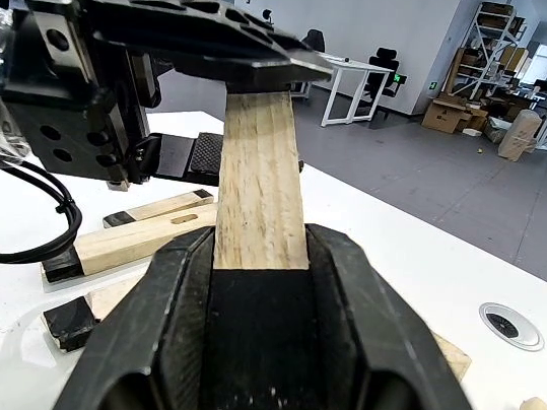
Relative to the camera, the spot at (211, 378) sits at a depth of 68 millimeters.
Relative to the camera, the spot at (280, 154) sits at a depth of 109 millimeters.
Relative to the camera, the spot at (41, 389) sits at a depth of 180 millimeters.
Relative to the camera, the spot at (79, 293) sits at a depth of 245 millimeters.
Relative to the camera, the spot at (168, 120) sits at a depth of 675 millimeters.
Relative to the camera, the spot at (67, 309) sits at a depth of 213 millimeters.
